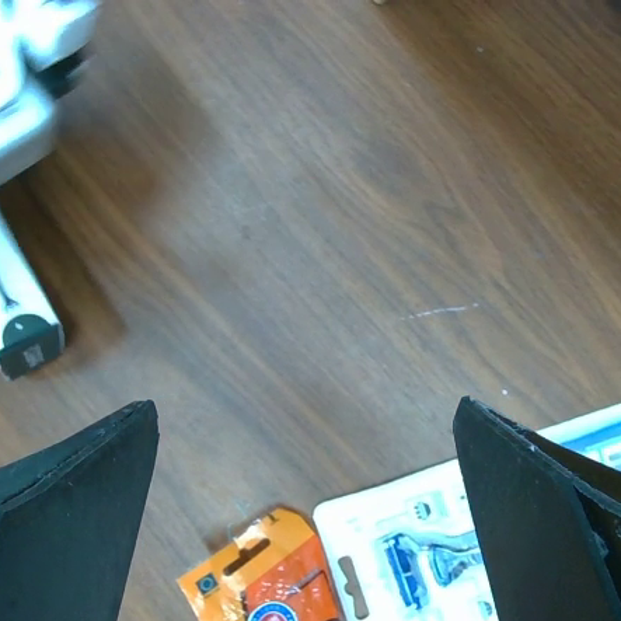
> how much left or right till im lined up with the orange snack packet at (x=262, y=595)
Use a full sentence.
Compared with the fingertips, the orange snack packet at (x=262, y=595) sits off to the side by 23mm to the left.
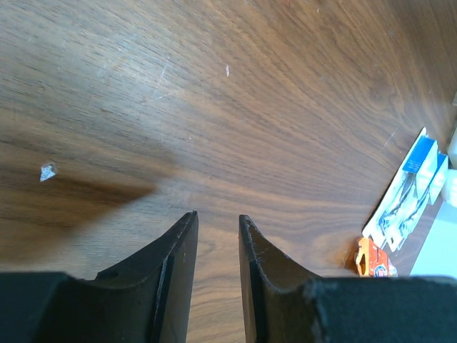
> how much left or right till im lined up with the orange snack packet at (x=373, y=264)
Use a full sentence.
Compared with the fingertips, the orange snack packet at (x=373, y=264) sits off to the side by 208mm to the right.
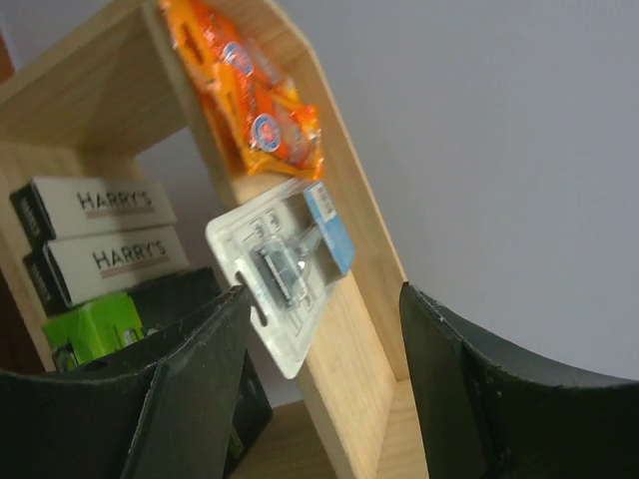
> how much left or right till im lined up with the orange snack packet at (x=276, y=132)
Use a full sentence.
Compared with the fingertips, the orange snack packet at (x=276, y=132) sits off to the side by 36mm to the left.
